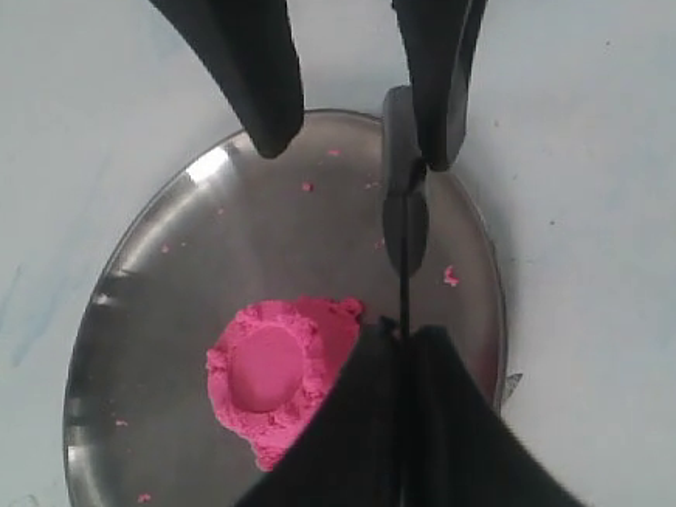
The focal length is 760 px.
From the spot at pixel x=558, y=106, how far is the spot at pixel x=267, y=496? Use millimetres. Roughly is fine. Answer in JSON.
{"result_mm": 323}
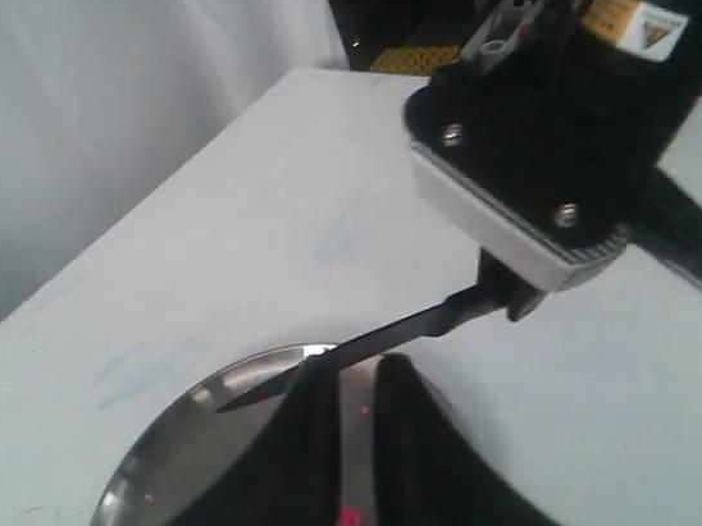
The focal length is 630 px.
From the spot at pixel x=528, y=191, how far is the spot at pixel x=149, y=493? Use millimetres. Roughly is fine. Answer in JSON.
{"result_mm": 395}
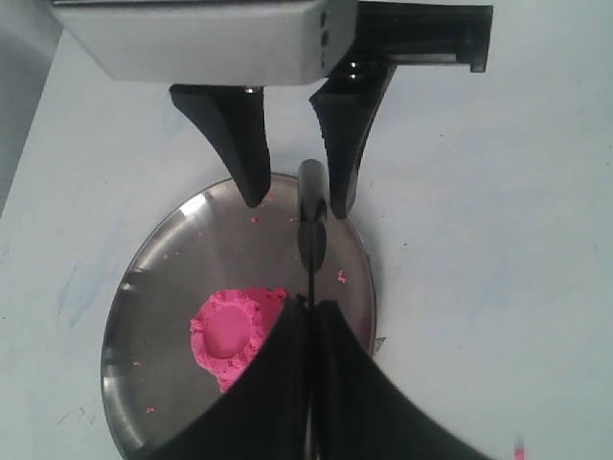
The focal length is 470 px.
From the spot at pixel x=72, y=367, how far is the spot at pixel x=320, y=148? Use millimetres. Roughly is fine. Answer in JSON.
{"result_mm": 321}
